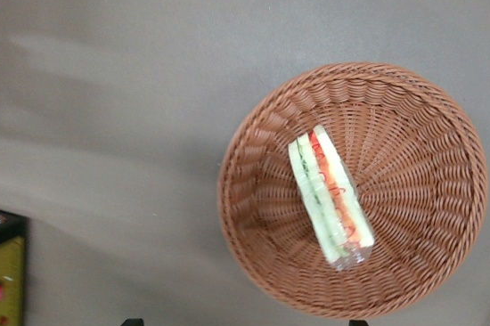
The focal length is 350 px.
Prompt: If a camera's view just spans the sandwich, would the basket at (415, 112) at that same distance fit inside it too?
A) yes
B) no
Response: B) no

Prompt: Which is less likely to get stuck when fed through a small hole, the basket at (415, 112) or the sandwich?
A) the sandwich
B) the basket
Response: A) the sandwich

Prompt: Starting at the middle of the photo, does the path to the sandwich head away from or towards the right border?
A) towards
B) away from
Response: A) towards

